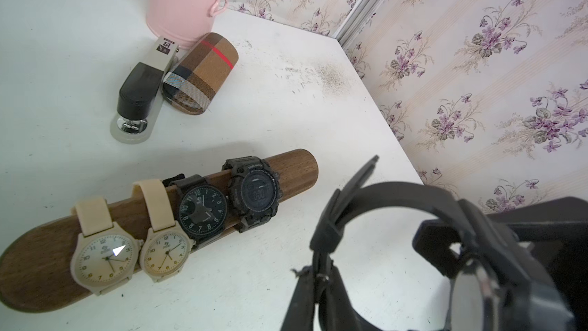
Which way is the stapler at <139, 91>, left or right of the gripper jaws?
That's left.
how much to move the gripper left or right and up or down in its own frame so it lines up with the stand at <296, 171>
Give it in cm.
Aligning the claw with the stand at <296, 171> in the end effector's frame takes 2.9 centimeters to the left and 6.5 centimeters down.
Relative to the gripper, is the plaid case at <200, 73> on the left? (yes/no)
Yes
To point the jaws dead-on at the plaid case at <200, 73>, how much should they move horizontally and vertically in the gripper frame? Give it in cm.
In the gripper's own frame, pointing the fingers straight at the plaid case at <200, 73> calls for a shift of 16.8 centimeters to the left and 2.4 centimeters up.
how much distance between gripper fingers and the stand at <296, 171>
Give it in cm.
The fingertips are 18.9 centimeters from the stand at <296, 171>.
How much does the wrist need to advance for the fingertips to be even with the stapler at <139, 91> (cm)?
17.8 centimeters.
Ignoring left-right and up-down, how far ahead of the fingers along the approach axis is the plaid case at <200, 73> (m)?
0.274 meters along the approach axis.
